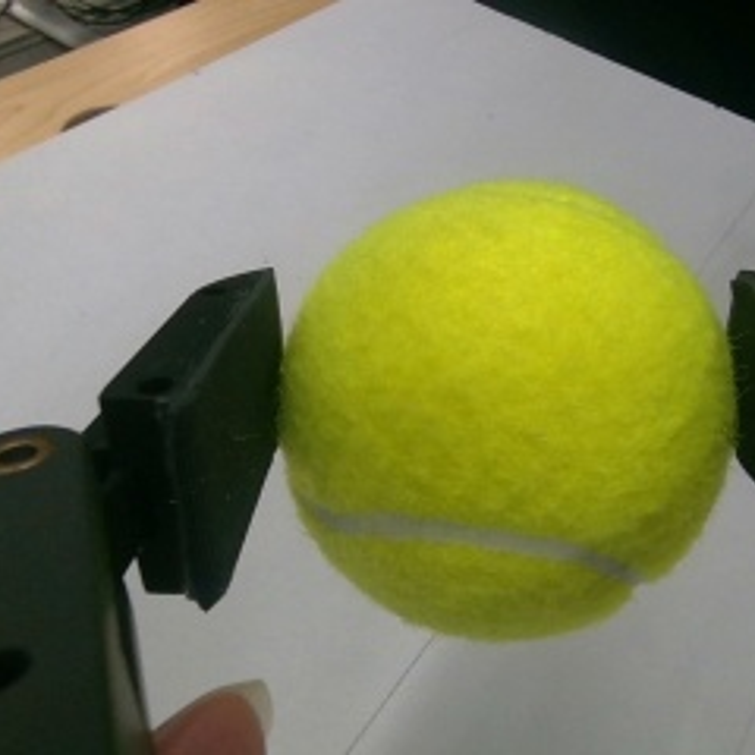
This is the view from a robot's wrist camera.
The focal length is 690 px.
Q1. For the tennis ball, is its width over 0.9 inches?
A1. Yes

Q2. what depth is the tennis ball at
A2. Approx. 3 inches

